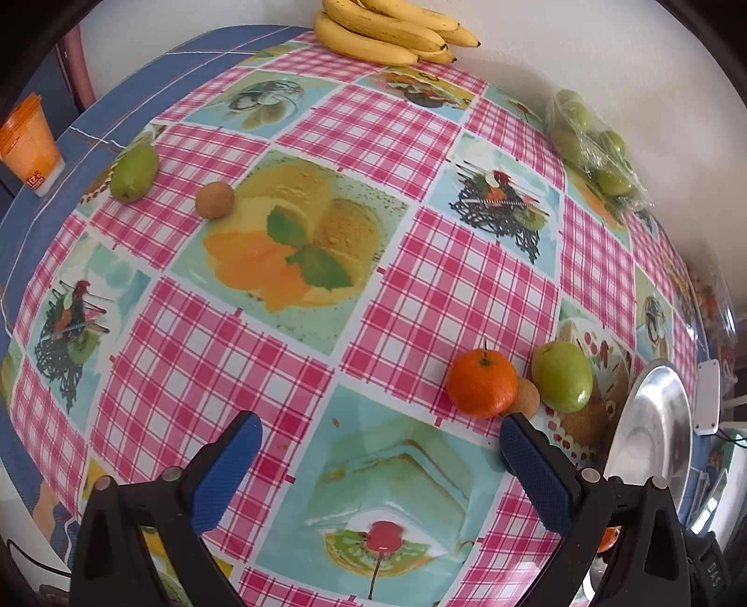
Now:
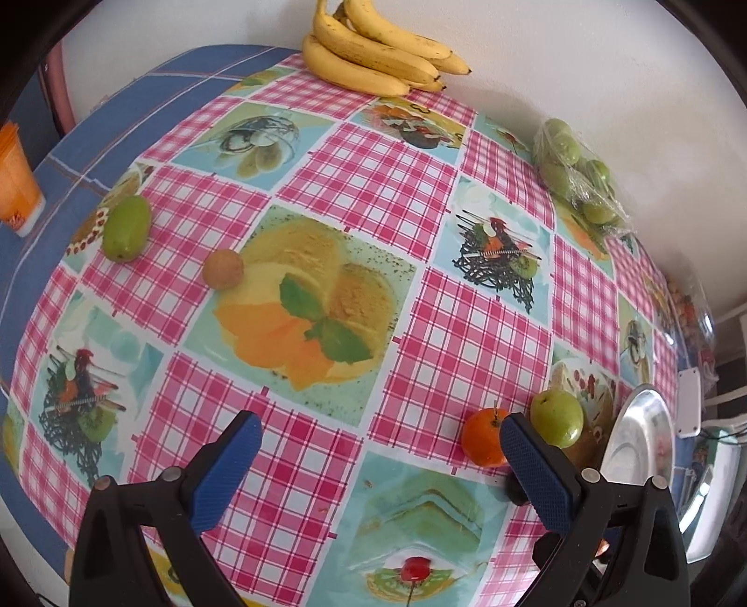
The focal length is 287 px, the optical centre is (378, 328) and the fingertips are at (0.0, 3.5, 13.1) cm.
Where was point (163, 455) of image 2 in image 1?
[134, 375]
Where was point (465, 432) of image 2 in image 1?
[451, 374]
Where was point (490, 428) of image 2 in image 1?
[478, 366]
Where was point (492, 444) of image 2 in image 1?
[479, 384]
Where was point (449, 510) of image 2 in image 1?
[429, 468]
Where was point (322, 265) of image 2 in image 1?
[311, 199]
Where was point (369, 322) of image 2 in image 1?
[353, 252]
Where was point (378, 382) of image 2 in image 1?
[357, 310]
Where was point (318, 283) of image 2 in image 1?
[305, 214]
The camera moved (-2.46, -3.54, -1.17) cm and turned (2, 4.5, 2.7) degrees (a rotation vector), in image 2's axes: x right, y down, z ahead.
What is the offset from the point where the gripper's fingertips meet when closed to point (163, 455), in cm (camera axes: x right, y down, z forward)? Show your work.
In image 1: (134, 375)
Lens distortion: too large to triangulate
Depth ~ 12.0 cm
Right of the camera ~ -12.5 cm
Down from the camera ~ 7.4 cm
Offset = (right, down, depth) - fingertips = (-12.5, 7.4, 12.0) - (0.0, 3.5, 13.1) = (-12.5, 3.9, -1.1) cm
Between the fingers? no
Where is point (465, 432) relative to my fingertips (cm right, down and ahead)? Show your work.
In image 1: (451, 374)
Lens distortion: too large to triangulate
Depth ~ 15.7 cm
Right of the camera ~ 5.1 cm
Down from the camera ~ 6.1 cm
Offset = (right, down, depth) - fingertips = (5.1, 6.1, 15.7) - (0.0, 3.5, 13.1) = (5.1, 2.6, 2.6) cm
Between the fingers? no
